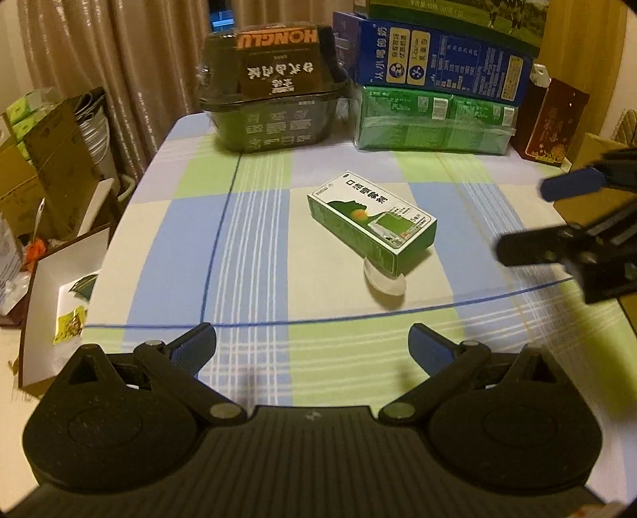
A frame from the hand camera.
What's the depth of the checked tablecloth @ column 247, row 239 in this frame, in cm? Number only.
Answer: 29
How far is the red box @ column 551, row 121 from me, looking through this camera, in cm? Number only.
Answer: 34
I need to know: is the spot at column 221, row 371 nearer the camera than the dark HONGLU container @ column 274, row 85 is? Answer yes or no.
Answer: Yes
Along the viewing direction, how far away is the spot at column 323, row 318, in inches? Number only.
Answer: 9
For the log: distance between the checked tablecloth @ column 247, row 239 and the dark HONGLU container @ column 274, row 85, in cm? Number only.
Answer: 19
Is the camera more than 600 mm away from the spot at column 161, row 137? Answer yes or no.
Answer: Yes
